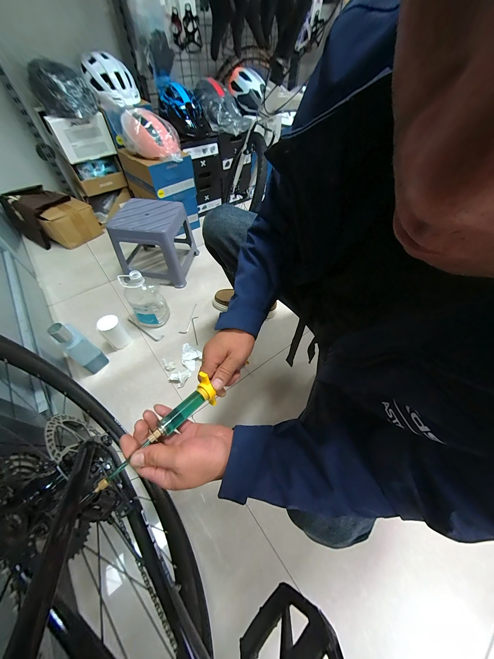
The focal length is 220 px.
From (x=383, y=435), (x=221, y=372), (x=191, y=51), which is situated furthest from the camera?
(x=191, y=51)

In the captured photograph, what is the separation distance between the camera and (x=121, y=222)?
865mm

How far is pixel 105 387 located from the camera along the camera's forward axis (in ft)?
2.46

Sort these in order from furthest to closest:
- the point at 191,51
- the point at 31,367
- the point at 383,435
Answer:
1. the point at 191,51
2. the point at 31,367
3. the point at 383,435

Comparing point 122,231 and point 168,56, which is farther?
point 168,56

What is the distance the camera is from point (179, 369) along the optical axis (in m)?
0.80

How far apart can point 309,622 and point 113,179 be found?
5.400ft

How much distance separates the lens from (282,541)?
0.57m

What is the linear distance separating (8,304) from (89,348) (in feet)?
1.60

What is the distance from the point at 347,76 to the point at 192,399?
0.39m

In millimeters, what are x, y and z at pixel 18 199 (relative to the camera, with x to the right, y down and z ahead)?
(-1057, -600, 1036)

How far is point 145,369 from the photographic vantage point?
800 mm

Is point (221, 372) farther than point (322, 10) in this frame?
No

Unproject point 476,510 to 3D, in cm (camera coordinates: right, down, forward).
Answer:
(20.0, 15.8, 19.5)

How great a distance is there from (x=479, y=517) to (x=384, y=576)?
1.744ft

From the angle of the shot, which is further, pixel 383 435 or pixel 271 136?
pixel 271 136

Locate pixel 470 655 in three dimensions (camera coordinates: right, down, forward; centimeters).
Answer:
(45.0, 65.6, 45.0)

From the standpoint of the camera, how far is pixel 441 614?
0.48 metres

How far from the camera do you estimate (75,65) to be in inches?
37.75

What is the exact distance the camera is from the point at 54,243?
116.6cm

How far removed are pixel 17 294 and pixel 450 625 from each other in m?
1.39

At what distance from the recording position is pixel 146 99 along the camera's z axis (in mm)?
1114

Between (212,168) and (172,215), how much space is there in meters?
0.52
